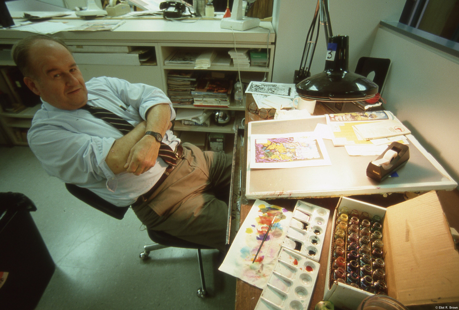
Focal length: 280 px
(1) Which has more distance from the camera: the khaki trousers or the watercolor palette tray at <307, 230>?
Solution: The khaki trousers
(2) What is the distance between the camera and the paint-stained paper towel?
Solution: 77.3 cm
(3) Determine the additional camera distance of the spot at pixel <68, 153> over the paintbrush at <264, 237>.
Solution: 23.6 cm
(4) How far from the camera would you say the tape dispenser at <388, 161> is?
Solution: 84.8 cm
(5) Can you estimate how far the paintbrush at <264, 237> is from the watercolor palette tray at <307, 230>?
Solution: 12.0 cm
